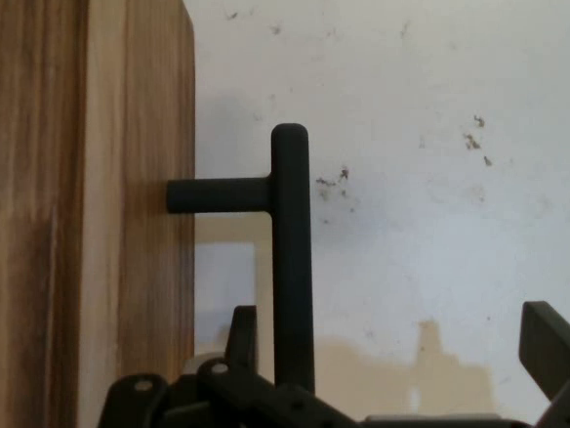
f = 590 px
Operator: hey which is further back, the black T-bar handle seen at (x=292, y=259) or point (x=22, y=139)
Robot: the black T-bar handle seen at (x=292, y=259)
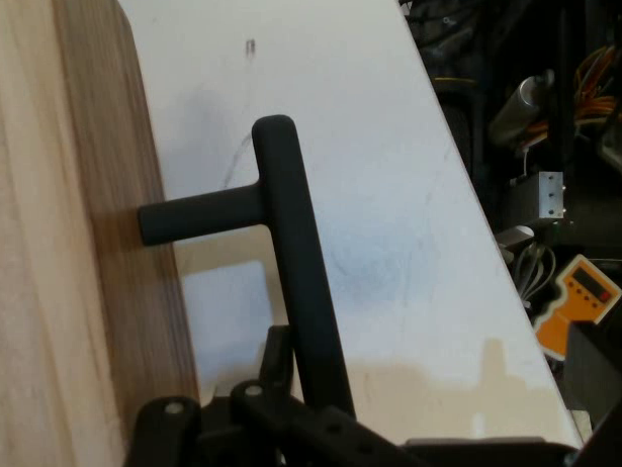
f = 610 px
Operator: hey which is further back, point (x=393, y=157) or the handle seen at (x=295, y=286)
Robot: point (x=393, y=157)
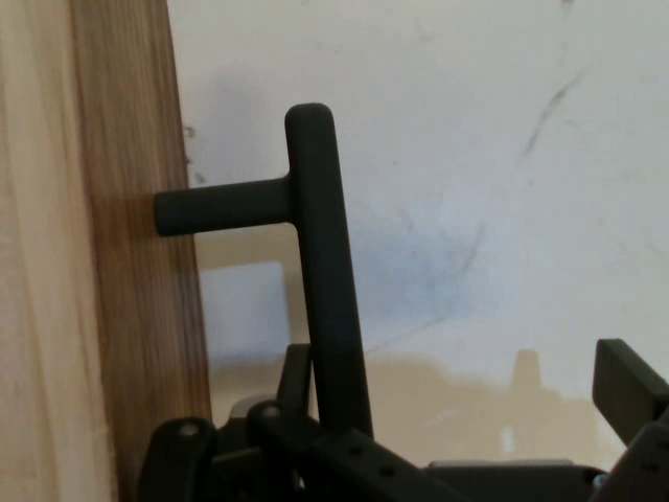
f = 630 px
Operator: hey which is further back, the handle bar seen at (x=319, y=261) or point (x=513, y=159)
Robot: point (x=513, y=159)
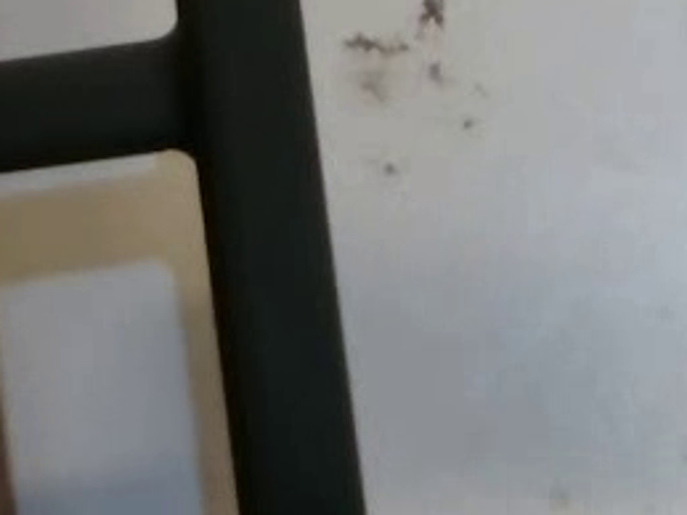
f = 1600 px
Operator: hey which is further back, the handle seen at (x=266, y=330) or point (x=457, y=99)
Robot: point (x=457, y=99)
